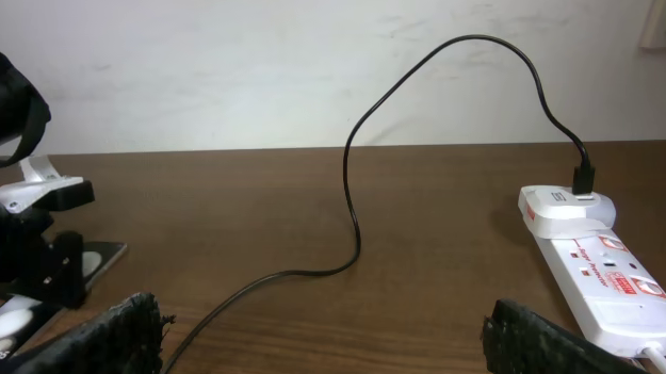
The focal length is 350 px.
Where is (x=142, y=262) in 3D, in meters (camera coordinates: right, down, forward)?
(-0.221, 0.088, 0.395)

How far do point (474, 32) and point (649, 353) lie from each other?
0.442 metres

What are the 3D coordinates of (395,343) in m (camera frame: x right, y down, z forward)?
(0.050, 0.126, 0.278)

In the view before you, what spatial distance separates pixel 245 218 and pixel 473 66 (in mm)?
415

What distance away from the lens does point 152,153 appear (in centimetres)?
69.5

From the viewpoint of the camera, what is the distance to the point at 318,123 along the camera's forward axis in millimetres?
622

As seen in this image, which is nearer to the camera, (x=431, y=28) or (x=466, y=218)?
(x=466, y=218)

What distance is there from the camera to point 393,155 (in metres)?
0.590

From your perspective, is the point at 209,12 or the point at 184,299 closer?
the point at 184,299

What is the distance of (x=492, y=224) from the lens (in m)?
0.403

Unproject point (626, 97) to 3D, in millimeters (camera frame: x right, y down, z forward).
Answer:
(447, -137, 529)

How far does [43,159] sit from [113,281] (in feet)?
0.481

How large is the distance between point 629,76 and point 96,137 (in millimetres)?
955

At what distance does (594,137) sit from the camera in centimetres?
56.6

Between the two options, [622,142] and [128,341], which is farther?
[622,142]

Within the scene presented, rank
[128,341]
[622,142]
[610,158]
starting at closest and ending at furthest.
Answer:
1. [128,341]
2. [610,158]
3. [622,142]

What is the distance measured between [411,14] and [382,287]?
40.5 cm

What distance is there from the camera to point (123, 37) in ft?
1.956

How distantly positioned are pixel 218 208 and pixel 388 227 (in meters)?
0.239

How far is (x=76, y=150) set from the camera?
0.731 meters

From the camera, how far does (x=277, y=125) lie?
2.086 feet

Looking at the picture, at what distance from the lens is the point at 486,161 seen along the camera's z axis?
1.775ft

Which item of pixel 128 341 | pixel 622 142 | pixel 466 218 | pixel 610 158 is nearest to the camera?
pixel 128 341
